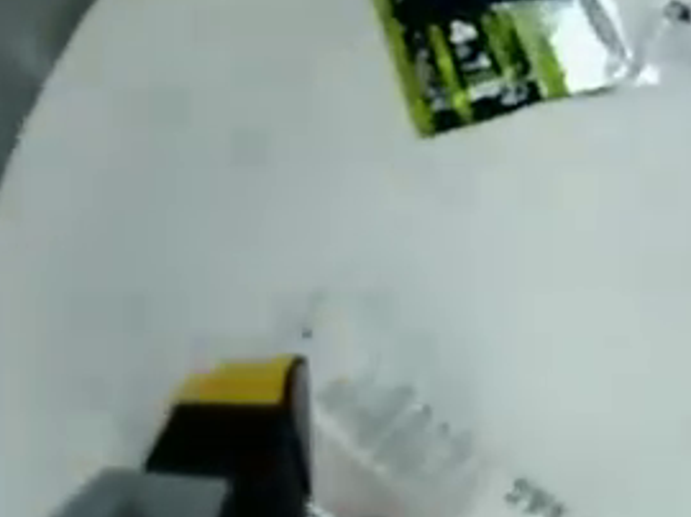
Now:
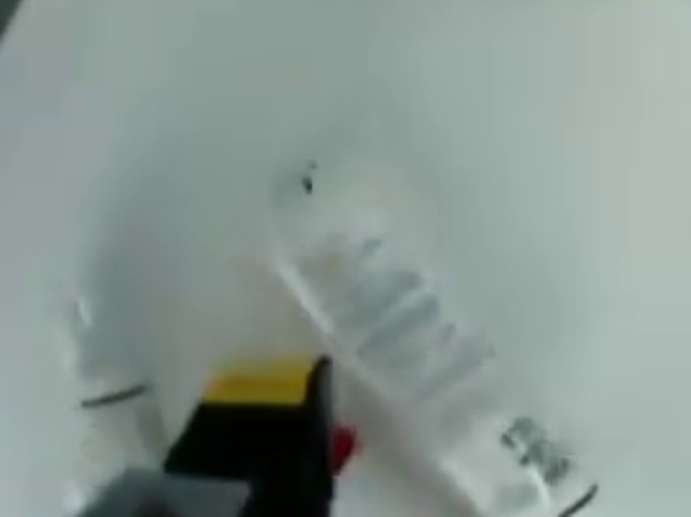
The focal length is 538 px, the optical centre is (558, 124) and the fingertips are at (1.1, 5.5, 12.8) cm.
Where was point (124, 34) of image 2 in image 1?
[102, 220]
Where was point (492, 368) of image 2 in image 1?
[489, 450]
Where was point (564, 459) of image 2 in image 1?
[560, 504]
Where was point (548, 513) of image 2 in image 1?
out of view
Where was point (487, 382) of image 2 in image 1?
[487, 460]
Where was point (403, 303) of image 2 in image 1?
[404, 413]
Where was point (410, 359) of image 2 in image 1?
[419, 455]
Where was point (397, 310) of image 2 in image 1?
[401, 419]
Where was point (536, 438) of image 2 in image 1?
[535, 491]
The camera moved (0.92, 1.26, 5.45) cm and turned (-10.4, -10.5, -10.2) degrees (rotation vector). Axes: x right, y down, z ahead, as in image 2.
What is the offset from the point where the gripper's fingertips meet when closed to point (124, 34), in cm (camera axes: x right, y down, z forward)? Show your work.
Match in image 1: (102, 220)
Lens distortion: too large to triangulate
Estimated depth ~ 18.0 cm
Right of the camera ~ -19.5 cm
Down from the camera ~ -4.0 cm
Offset = (right, down, depth) - fingertips = (-19.5, -4.0, 18.0) - (1.1, 5.5, 12.8) = (-20.6, -9.5, 5.2) cm
Between the fingers? no
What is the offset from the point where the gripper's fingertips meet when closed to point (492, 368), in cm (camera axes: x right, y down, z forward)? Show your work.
Match in image 1: (489, 450)
Lens distortion: too large to triangulate
Estimated depth ~ 17.6 cm
Right of the camera ~ -2.4 cm
Down from the camera ~ 8.7 cm
Offset = (right, down, depth) - fingertips = (-2.4, 8.7, 17.6) - (1.1, 5.5, 12.8) = (-3.5, 3.2, 4.8) cm
Between the fingers? no
